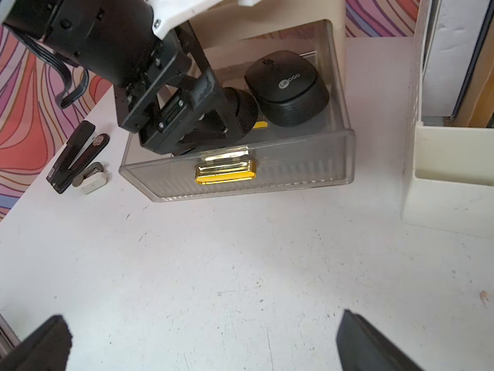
(1) Check whether the drawer at [299, 172] sits less than 3 inches away from the jaw tips. (yes/no)
Solution: No.
